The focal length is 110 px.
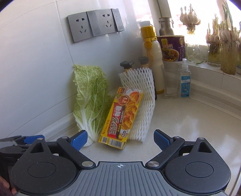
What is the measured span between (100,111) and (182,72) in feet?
0.930

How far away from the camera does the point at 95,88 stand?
33.0 centimetres

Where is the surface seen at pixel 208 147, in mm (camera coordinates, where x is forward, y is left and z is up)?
(65, -69, -34)

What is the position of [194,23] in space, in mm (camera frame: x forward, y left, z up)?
(242, -247, 270)

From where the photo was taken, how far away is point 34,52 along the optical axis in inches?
8.02

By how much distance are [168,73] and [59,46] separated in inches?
13.93

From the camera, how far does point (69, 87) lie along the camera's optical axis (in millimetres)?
294

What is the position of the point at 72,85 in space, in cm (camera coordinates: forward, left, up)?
(29.7, 13.3, 5.3)

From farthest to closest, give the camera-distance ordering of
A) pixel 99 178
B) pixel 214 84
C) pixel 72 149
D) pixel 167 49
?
pixel 167 49 > pixel 214 84 > pixel 72 149 > pixel 99 178

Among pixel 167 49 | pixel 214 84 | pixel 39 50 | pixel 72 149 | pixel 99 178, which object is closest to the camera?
pixel 99 178

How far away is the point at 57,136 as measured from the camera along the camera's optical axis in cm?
30.2

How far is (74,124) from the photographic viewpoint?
32.4cm

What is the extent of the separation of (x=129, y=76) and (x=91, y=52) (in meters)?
0.132

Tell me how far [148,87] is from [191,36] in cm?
25.8

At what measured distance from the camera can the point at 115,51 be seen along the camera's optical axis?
0.334 metres

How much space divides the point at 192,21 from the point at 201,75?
0.190 metres

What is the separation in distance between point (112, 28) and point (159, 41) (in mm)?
182

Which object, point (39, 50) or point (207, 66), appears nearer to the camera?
point (39, 50)

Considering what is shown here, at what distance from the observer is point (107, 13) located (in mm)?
261

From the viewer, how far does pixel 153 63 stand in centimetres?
33.4

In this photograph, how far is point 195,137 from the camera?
218mm

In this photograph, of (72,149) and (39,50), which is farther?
(39,50)

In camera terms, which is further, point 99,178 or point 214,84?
point 214,84
